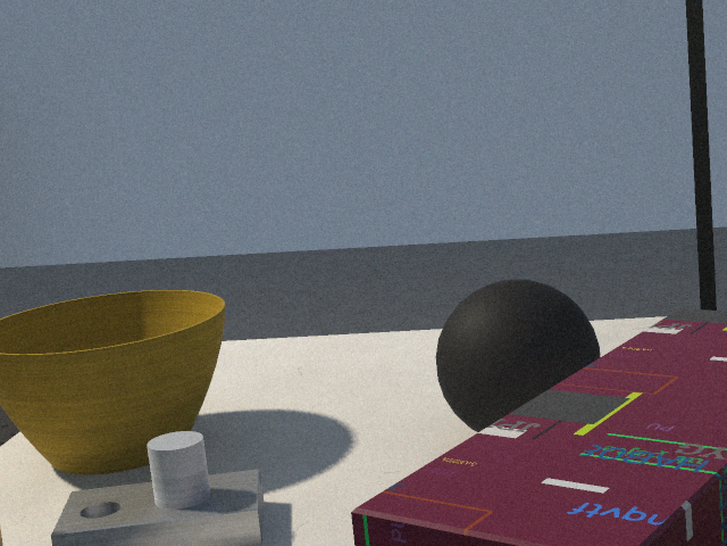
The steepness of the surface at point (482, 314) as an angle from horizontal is 40°.
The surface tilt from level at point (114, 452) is 60°.
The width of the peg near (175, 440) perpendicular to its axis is 2.0cm.
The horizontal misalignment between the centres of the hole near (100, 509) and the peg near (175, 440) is 3.0cm.
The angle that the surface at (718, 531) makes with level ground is 90°.
